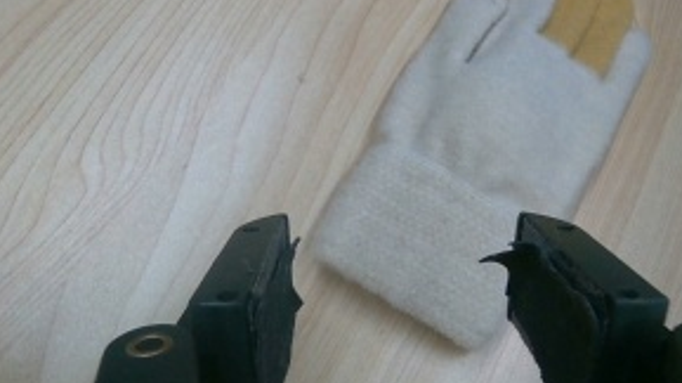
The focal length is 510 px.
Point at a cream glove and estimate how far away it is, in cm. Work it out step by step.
Location: (499, 119)
Edge pixels: (395, 85), (581, 192)
Size in the image = sqrt((581 - 395)^2 + (192 - 85)^2) = 215 px
Real size ≈ 8.7 cm
Depth = focal length * real size / size in the image = 510 * 8.7 / 215 = 20.6 cm
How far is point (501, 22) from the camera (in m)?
0.226
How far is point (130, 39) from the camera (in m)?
0.211
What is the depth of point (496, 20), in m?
0.227
